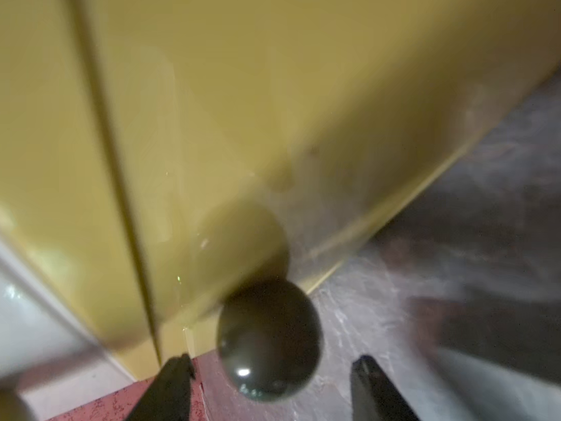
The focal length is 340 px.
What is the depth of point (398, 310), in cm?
9.9
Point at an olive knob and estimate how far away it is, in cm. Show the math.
Position in the image: (269, 327)
Endpoints: (220, 358), (320, 323)
Size in pixels = sqrt((320 - 220)**2 + (358 - 323)**2) = 106 px
True size ~ 2.6 cm
Depth = focal length * true size / size in pixels = 340 * 2.6 / 106 = 8.3 cm
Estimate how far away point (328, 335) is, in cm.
14.2
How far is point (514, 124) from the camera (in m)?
0.060
